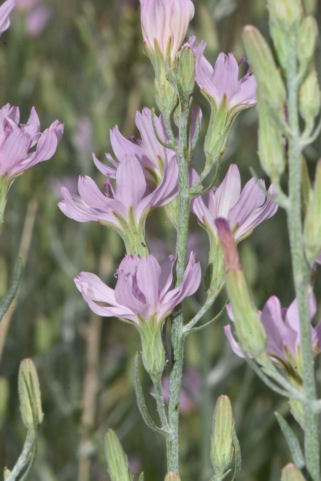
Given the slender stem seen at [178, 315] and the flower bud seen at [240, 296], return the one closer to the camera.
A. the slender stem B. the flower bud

B

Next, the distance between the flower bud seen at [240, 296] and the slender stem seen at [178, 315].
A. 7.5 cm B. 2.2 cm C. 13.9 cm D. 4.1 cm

B

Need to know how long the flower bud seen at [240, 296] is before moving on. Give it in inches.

0.8 in

